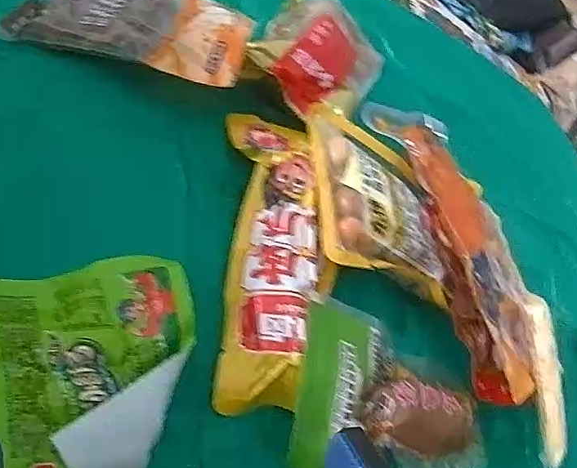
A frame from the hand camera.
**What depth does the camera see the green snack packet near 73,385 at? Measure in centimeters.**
around 13.7 cm

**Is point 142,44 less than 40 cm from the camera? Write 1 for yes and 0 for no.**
1

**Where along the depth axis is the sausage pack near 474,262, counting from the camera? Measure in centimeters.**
around 25.3 cm

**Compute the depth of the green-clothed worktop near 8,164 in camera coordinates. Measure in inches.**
around 7.2 in

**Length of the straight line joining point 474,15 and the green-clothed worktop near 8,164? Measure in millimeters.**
around 1310 mm

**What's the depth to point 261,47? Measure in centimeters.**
around 26.6 cm

